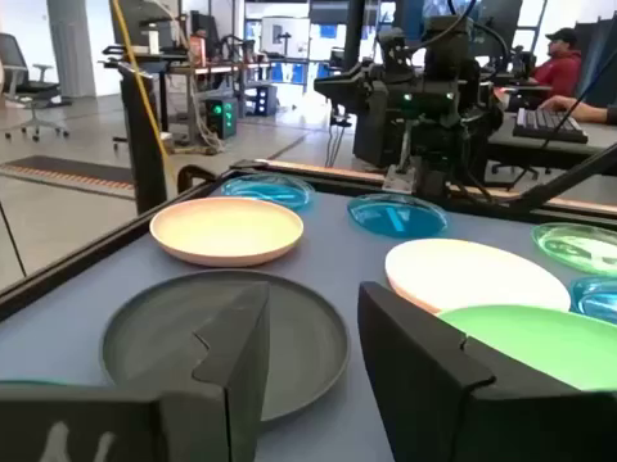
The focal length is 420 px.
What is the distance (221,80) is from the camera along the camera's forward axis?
16.033 feet

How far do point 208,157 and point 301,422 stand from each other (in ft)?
12.816

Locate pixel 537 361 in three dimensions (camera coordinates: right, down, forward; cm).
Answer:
(19.2, 11.0, 36.2)

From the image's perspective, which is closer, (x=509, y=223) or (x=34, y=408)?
(x=34, y=408)

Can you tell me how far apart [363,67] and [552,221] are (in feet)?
1.315

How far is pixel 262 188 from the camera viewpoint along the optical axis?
2.347 feet

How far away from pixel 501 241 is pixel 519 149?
21.44 inches

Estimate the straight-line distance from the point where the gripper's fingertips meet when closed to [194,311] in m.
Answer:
0.305

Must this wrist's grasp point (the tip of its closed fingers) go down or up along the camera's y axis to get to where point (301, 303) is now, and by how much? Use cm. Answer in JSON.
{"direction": "down", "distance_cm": 5.1}

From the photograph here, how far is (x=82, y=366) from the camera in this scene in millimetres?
311

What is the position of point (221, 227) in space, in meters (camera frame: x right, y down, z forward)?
(-0.122, -0.005, 0.575)

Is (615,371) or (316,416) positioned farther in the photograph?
(615,371)

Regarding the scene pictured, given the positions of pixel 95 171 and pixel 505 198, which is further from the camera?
pixel 95 171

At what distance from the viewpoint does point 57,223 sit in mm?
2506

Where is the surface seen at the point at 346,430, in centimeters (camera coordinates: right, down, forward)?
(2.5, 13.4, 27.9)

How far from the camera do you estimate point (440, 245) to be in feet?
1.803

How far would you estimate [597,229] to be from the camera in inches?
25.89

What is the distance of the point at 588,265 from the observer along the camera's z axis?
0.553 metres

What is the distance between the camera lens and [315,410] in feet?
0.963

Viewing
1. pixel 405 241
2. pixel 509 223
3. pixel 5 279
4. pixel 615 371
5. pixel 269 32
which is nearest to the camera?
pixel 615 371

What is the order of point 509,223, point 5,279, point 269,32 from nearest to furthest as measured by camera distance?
point 509,223 → point 5,279 → point 269,32

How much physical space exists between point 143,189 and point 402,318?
163.5cm

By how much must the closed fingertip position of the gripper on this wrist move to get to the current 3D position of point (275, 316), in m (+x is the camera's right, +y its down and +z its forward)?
(-0.033, 0.060, 0.281)

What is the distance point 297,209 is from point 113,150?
4.124 metres

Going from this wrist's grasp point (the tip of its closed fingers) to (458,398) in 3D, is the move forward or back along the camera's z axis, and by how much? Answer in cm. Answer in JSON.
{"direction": "back", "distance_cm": 4.8}

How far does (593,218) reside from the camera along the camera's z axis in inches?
28.21

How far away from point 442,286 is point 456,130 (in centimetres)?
30.9
